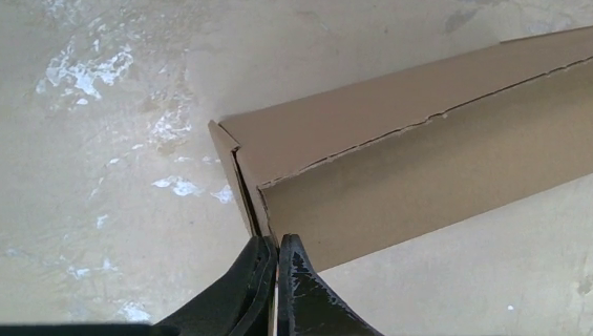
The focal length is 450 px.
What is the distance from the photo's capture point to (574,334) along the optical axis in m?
0.446

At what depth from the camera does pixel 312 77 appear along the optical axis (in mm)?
380

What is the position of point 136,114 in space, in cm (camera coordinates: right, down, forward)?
(-13.0, -4.3, 36.8)

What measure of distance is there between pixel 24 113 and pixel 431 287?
0.381 metres

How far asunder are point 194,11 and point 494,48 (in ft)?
0.819

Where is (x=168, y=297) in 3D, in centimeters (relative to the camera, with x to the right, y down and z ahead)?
(-11.1, 11.3, 39.3)

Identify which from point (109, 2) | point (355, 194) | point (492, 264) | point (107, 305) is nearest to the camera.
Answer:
point (355, 194)

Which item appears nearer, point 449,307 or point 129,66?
point 129,66

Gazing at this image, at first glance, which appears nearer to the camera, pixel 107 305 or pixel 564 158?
pixel 564 158

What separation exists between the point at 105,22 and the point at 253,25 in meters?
0.116

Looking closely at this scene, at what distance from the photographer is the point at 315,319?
7.9 centimetres

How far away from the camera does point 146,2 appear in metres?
0.356

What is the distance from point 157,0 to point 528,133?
0.291 meters

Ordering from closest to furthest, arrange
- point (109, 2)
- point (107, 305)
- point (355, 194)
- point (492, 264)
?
point (355, 194) → point (109, 2) → point (107, 305) → point (492, 264)

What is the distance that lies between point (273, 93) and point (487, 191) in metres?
0.215

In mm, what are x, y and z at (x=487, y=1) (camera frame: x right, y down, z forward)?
(166, -145, 388)

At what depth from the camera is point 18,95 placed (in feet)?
1.166

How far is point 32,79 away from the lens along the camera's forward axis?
0.355m

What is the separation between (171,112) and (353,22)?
0.553 ft

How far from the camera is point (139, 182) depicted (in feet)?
1.233

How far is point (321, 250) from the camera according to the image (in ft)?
0.633

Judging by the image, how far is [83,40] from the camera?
1.165ft
